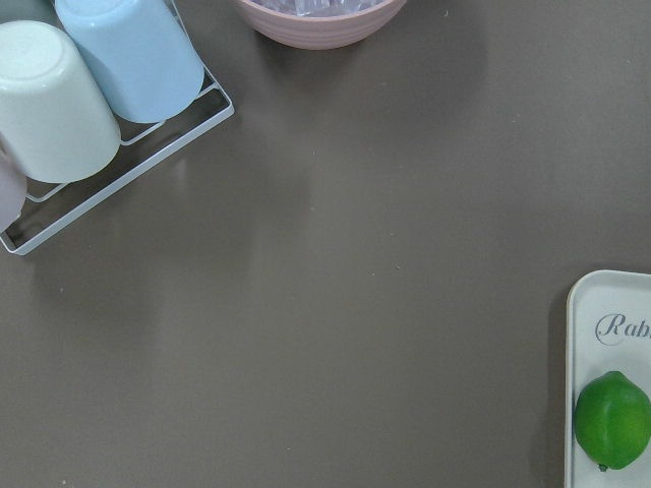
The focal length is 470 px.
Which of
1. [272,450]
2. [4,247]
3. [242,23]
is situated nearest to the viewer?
[272,450]

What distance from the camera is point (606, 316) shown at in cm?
40.5

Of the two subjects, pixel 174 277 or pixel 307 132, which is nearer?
pixel 174 277

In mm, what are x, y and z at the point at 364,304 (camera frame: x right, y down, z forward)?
(33, 49, 403)

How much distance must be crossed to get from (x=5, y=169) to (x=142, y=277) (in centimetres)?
13.2

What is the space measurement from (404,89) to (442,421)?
295 mm

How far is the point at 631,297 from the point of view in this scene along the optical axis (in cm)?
40.8

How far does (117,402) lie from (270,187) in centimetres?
21.8

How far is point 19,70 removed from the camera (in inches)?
10.45

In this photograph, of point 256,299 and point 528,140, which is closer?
point 256,299

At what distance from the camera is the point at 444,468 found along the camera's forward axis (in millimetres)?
380

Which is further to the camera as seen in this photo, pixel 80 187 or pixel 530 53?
pixel 530 53

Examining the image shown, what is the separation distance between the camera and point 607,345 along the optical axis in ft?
1.314

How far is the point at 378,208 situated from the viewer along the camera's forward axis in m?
0.419

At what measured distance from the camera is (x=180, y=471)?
14.74 inches

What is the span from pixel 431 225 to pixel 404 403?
153 millimetres

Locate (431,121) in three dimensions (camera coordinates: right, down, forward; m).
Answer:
(0.097, -0.115, 0.435)

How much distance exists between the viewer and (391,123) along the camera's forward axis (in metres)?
0.434

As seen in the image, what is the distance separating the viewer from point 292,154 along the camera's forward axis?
426mm

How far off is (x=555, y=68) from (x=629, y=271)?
0.201 meters

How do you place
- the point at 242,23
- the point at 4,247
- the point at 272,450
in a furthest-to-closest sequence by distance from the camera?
the point at 242,23
the point at 4,247
the point at 272,450

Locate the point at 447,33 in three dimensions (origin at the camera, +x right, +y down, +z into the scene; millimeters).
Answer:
(116, -205, 453)

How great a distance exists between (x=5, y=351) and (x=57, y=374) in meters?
0.048
